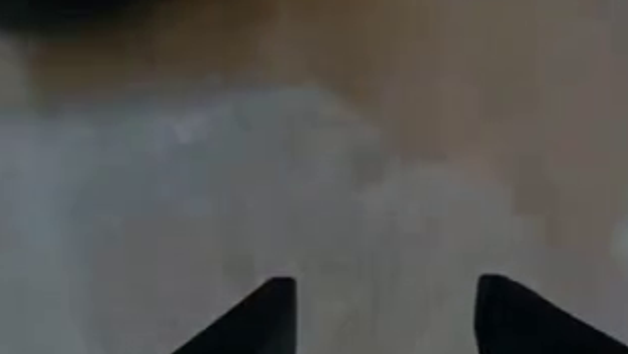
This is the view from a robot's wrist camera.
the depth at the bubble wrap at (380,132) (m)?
0.201 m.

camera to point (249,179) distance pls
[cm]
20.0 cm.

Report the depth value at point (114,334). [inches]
7.7 in.

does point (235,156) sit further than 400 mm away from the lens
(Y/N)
N.

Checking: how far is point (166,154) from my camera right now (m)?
0.201 m.

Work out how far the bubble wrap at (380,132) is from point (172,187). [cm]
6.6 cm.

